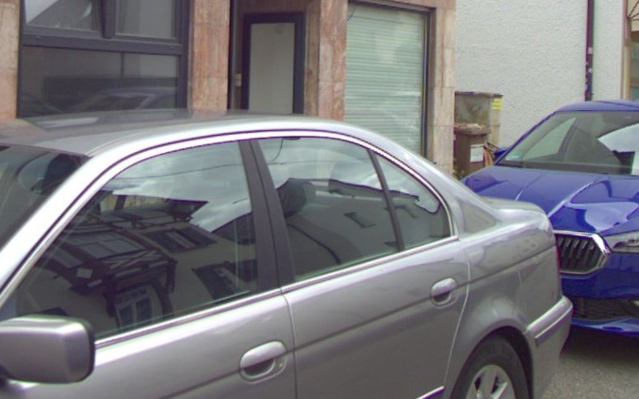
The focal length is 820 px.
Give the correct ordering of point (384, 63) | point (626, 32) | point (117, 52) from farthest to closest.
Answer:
point (626, 32)
point (384, 63)
point (117, 52)

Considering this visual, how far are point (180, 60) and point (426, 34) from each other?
402cm

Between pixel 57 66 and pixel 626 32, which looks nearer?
pixel 57 66

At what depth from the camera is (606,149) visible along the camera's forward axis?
7482 millimetres

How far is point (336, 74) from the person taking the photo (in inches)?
335

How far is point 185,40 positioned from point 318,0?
186 centimetres

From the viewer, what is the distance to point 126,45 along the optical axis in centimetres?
641

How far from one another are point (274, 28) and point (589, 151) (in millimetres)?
3256

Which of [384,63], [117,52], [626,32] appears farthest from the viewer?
[626,32]

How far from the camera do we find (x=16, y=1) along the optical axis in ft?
18.0

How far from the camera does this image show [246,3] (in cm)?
873

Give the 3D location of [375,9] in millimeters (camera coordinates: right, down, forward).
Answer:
(609, -2003, 9211)

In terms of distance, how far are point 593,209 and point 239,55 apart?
4.55 meters

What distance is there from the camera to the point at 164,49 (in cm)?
674

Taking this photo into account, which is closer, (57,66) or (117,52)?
(57,66)

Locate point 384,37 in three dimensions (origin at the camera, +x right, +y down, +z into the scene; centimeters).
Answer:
(70, -174, 941)

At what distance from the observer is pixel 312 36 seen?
8349mm

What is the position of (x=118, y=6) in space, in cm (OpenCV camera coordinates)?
(-157, -147, 631)

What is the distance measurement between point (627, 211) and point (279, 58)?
4436 mm

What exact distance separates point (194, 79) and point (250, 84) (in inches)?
69.6

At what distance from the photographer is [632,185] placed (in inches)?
217

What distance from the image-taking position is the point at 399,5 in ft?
31.1

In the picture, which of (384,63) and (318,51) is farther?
(384,63)
